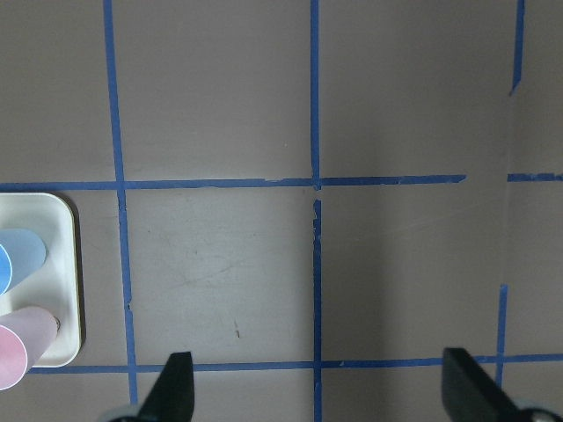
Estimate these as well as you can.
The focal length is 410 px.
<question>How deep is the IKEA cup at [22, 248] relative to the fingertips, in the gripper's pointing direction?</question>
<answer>Something like 293 mm.</answer>
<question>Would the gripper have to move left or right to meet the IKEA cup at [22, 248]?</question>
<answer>Left, I think.</answer>
